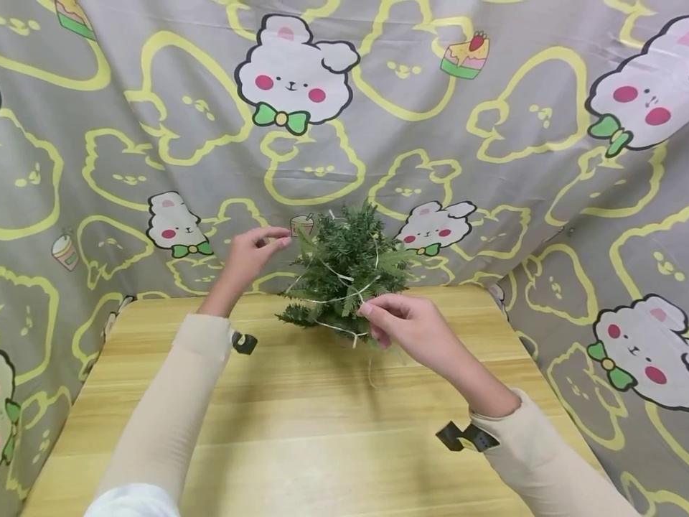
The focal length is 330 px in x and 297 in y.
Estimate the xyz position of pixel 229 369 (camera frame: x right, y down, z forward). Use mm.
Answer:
(-253, 271, 720)

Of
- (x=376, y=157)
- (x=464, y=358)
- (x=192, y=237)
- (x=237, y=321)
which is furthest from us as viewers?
(x=237, y=321)

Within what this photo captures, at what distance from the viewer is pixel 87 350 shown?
695 millimetres

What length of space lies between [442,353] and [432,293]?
2.014ft

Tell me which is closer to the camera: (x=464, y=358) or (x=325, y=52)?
(x=464, y=358)

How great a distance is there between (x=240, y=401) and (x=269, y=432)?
0.095 metres

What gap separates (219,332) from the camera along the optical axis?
438 millimetres

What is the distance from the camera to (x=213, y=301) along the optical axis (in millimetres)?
459

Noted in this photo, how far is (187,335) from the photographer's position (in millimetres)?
421

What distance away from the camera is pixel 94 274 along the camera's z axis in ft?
2.326

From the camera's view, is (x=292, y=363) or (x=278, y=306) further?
(x=278, y=306)

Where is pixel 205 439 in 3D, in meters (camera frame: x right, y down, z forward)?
(-0.253, 0.366, 0.596)

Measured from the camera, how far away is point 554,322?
2.399 feet

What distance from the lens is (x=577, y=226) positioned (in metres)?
0.683

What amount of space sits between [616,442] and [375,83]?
0.806 meters

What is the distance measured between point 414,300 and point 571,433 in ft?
1.847

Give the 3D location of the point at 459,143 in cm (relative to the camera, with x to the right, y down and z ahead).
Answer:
(23.1, -25.8, 68.8)

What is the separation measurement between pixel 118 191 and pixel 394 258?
0.562m

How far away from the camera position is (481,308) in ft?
2.976

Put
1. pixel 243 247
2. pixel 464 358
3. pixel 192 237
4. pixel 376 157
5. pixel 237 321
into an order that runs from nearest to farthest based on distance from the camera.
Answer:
pixel 464 358 → pixel 243 247 → pixel 376 157 → pixel 192 237 → pixel 237 321

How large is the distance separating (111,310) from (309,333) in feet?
1.593

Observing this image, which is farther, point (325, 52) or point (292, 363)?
point (292, 363)

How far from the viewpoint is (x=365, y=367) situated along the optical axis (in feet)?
2.498
